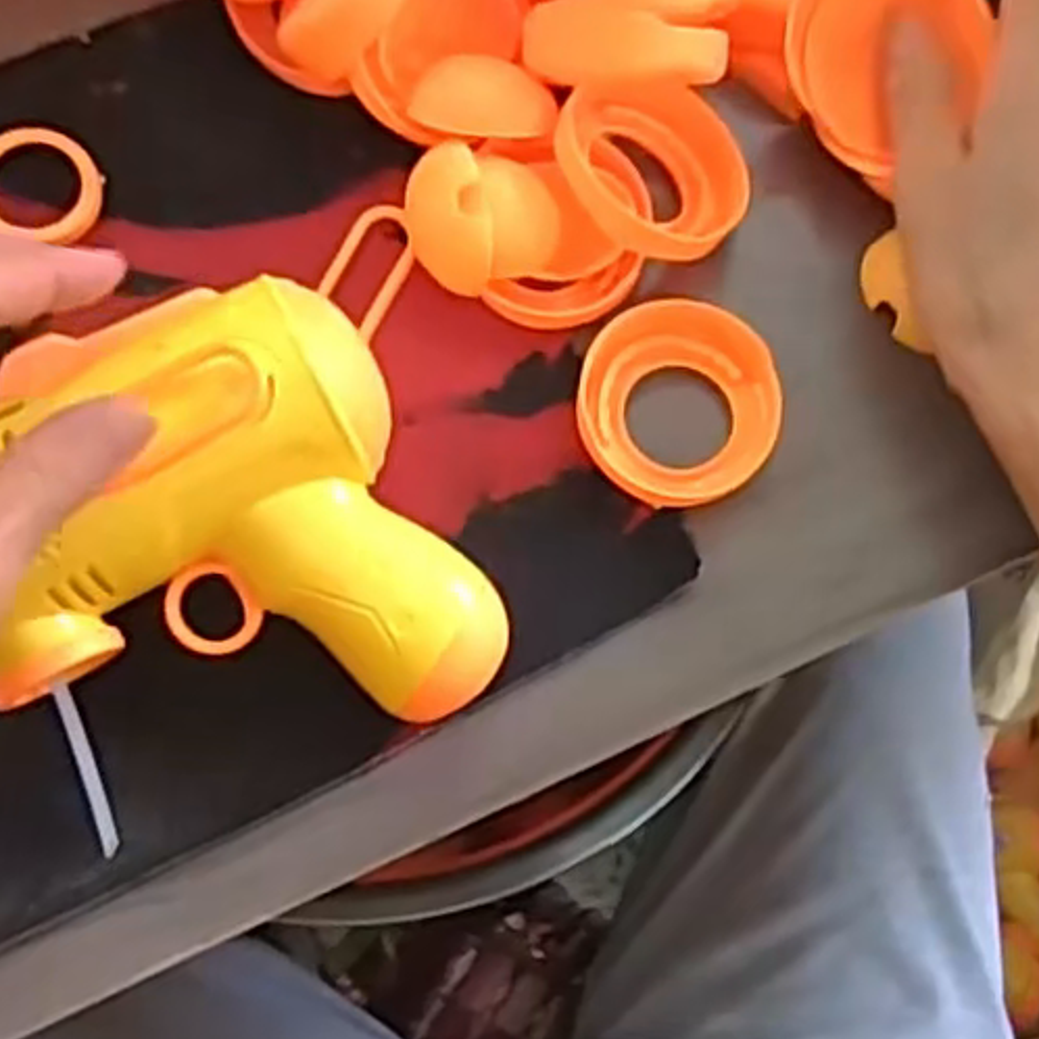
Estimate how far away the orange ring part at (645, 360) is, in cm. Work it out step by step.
Endpoints: (680, 299), (680, 510)
Physical size ~ 6.1 cm
Size in pixels = 510 - 299 = 211 px
Focal length ~ 1290 px
Depth = focal length * physical size / size in pixels = 1290 * 6.1 / 211 = 37.3 cm
